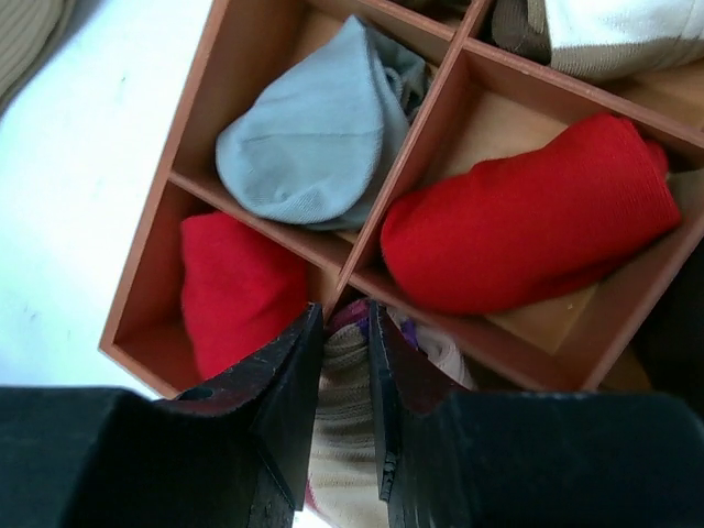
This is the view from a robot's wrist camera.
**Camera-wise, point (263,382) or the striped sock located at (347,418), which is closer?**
point (263,382)

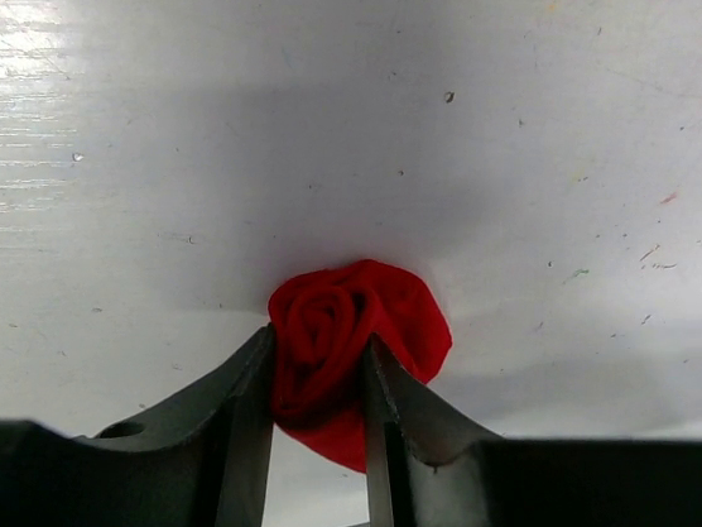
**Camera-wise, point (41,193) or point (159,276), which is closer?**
point (41,193)

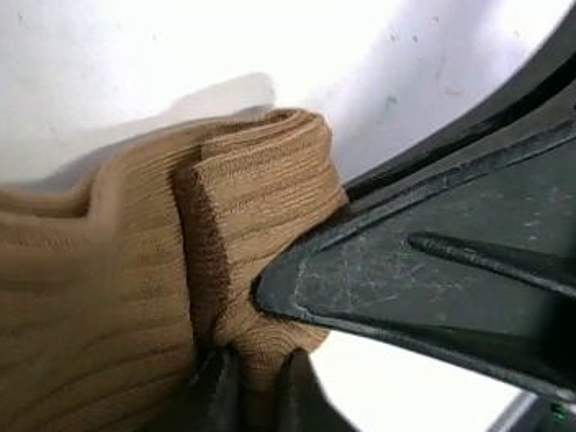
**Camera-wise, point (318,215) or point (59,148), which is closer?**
point (59,148)

